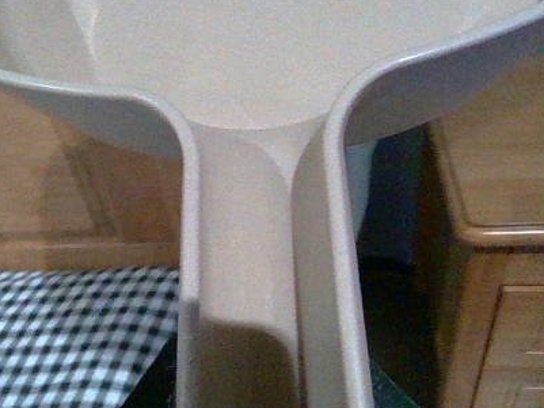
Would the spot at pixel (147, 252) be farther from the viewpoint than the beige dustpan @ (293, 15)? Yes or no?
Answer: yes
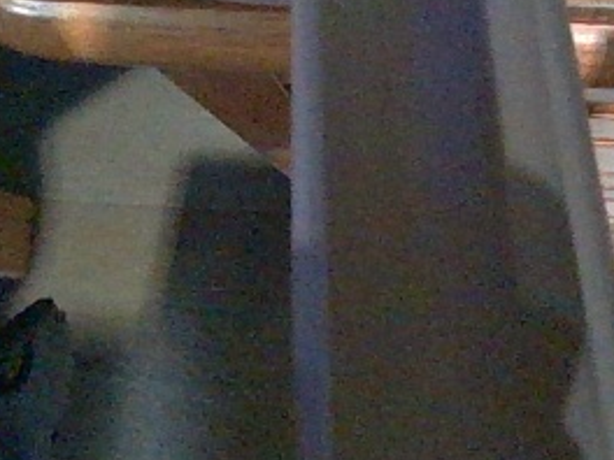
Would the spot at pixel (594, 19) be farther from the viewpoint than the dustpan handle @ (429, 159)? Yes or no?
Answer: yes
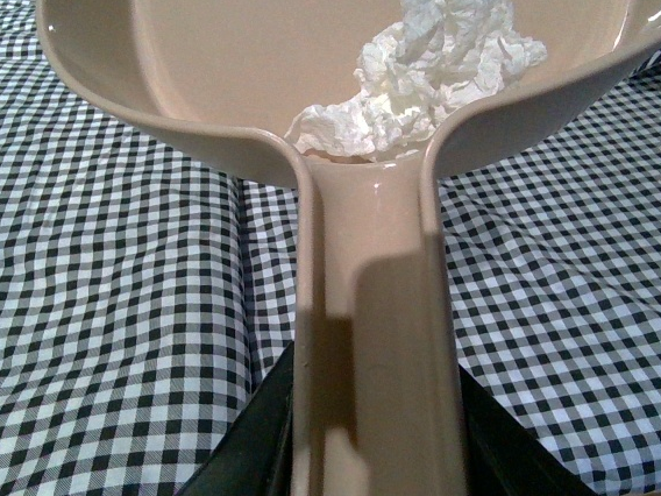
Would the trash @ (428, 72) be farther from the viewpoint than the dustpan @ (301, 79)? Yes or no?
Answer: no
